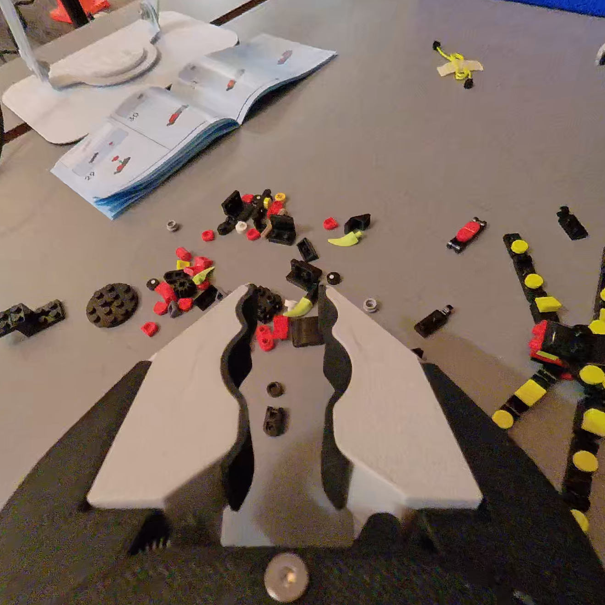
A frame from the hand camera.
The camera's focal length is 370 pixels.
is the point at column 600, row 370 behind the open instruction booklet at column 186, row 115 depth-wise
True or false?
false
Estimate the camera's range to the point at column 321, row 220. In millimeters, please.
Roughly 252 mm.
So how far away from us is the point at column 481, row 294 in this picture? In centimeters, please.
The camera is 20.6 cm from the point at column 481, row 294.
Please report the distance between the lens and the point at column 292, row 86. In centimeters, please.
Somewhere near 35.0 cm.
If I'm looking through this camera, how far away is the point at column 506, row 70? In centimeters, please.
That's 32.2 cm.
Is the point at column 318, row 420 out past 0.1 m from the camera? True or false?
true
